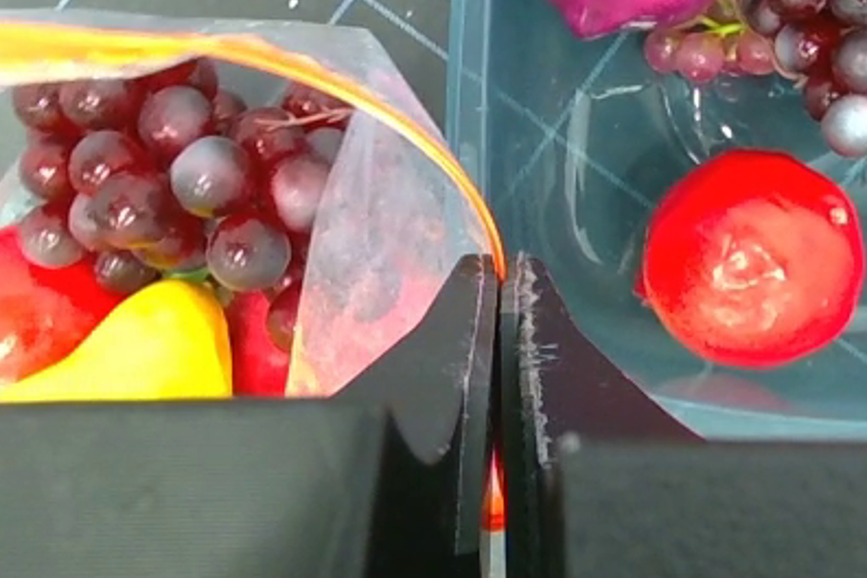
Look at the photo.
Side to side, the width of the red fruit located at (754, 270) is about 72 millimeters.
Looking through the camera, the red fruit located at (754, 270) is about 276 millimeters away.
